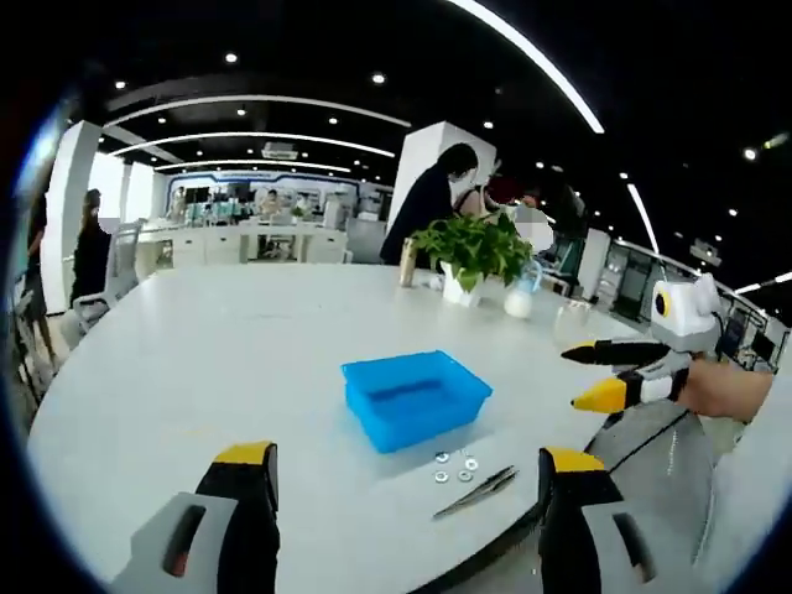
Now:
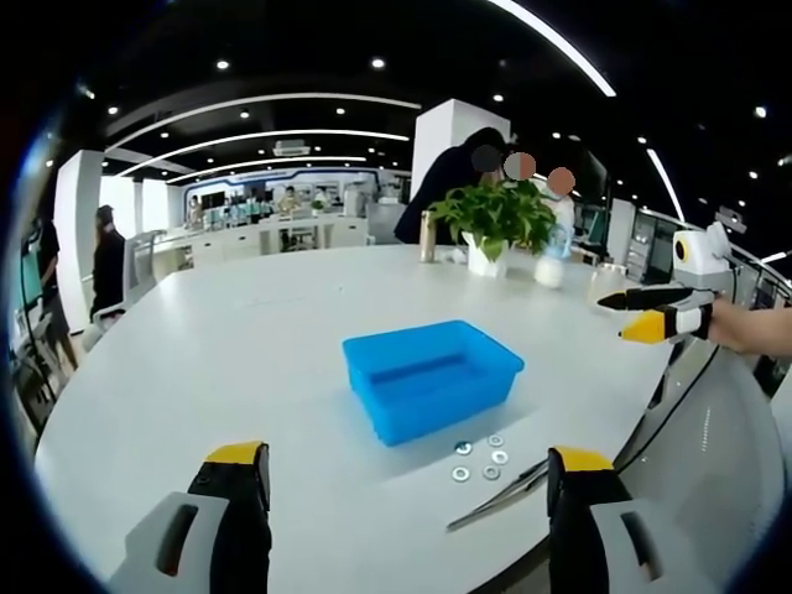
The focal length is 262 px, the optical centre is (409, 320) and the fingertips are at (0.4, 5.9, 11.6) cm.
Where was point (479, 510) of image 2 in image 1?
[456, 504]
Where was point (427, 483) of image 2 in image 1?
[413, 483]
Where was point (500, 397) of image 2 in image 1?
[471, 417]
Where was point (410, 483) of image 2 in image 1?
[399, 483]
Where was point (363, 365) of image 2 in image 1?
[360, 386]
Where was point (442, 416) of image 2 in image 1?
[426, 430]
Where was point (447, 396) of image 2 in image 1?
[431, 415]
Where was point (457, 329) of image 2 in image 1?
[437, 359]
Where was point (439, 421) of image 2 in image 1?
[422, 435]
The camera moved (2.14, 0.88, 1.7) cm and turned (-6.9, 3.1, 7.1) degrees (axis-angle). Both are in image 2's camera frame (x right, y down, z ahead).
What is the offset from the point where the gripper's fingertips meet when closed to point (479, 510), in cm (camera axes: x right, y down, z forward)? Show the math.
Match in image 1: (456, 504)
Lens distortion: too large to triangulate
Depth ≈ 16.3 cm
Right of the camera ≈ 5.6 cm
Down from the camera ≈ 15.2 cm
From the fingertips = (right, down, depth) - fingertips = (5.6, 15.2, 16.3) - (0.4, 5.9, 11.6) = (5.2, 9.3, 4.7) cm
Between the fingers? no
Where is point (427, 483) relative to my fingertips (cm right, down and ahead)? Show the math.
Match in image 1: (413, 483)
Lens distortion: too large to triangulate
Depth ≈ 19.0 cm
Right of the camera ≈ 1.5 cm
Down from the camera ≈ 13.7 cm
From the fingertips = (right, down, depth) - fingertips = (1.5, 13.7, 19.0) - (0.4, 5.9, 11.6) = (1.1, 7.8, 7.4) cm
Between the fingers? no
